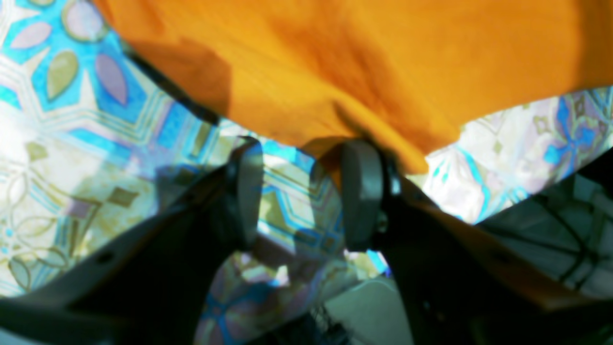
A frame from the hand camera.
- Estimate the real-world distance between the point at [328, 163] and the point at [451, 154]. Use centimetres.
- Close to 7.6 cm.
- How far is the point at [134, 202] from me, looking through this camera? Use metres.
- 0.100 m or so.
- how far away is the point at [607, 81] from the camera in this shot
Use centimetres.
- That's 15.7 cm.
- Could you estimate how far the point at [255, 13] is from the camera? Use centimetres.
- 10.2 cm from the camera.
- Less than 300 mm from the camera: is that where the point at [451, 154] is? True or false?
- True.
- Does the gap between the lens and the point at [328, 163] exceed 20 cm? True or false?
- False.
